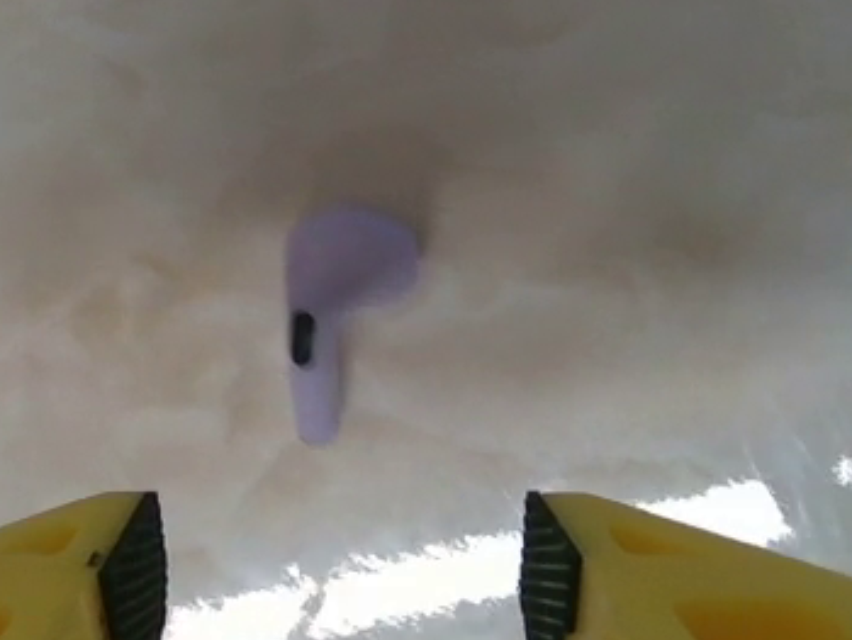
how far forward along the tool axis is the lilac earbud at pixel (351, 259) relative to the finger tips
Approx. 3.6 centimeters.

